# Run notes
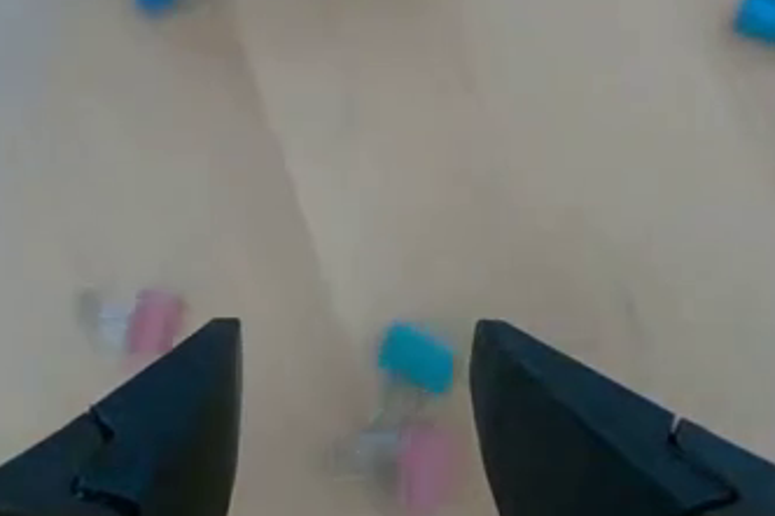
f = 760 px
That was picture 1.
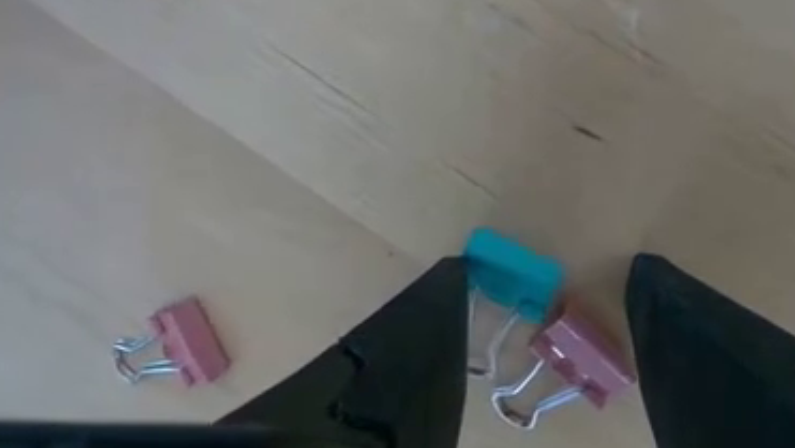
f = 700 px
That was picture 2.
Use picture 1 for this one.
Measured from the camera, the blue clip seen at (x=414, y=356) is 6 inches away.
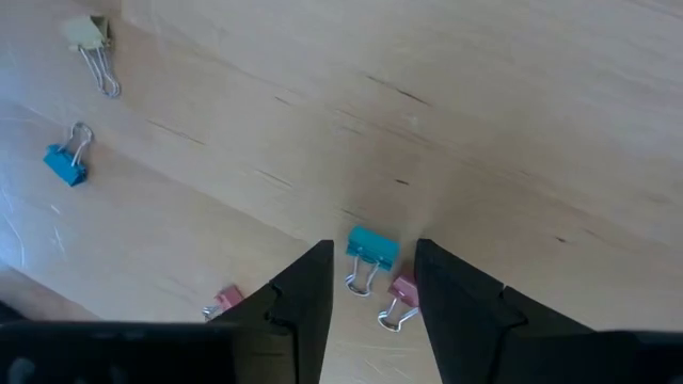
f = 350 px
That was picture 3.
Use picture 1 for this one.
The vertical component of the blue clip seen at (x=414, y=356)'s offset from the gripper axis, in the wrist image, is 1 inch down.
